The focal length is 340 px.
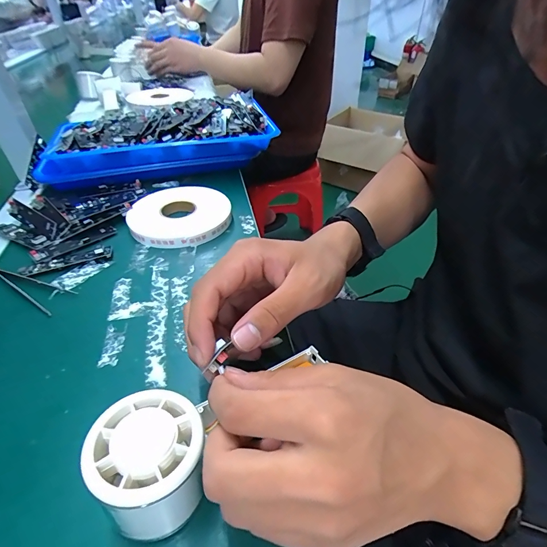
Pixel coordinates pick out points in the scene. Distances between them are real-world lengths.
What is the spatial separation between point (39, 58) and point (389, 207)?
187.5 cm

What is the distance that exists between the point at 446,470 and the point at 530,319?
145mm

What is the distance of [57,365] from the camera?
27.6cm

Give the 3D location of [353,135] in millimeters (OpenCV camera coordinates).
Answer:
(486, -837, 2064)

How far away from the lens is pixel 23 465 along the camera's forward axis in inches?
8.53

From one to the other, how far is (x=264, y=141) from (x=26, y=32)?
213.1cm

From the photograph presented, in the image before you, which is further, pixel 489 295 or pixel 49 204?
pixel 49 204

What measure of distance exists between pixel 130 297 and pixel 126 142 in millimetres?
263

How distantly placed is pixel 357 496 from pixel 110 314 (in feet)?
0.856

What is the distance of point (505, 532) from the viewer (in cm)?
17.0

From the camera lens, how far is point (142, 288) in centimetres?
34.3

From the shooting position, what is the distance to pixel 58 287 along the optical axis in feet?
1.133

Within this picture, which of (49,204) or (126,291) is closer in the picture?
(126,291)

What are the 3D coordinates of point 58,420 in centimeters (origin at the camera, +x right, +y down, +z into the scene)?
(-15.1, 10.3, 23.9)

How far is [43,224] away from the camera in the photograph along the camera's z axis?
0.403m

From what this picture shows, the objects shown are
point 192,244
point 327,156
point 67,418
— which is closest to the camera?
point 67,418

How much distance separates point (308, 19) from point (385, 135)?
4.755 ft

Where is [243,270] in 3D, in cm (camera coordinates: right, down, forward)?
(-2.0, -0.2, 22.8)

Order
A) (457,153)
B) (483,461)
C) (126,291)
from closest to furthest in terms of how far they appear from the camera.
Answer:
(483,461), (457,153), (126,291)

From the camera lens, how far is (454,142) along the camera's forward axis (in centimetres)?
29.9

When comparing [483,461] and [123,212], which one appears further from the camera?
[123,212]

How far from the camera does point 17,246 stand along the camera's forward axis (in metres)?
0.397

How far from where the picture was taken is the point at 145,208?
43.8 centimetres
